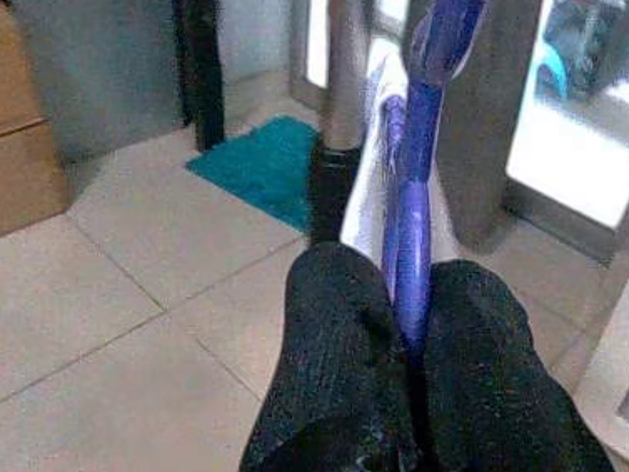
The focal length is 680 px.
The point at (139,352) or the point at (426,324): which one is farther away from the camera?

the point at (139,352)

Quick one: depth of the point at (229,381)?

107.5 cm

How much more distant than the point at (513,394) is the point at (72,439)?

92.4 cm

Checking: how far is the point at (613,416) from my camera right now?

93.8 cm

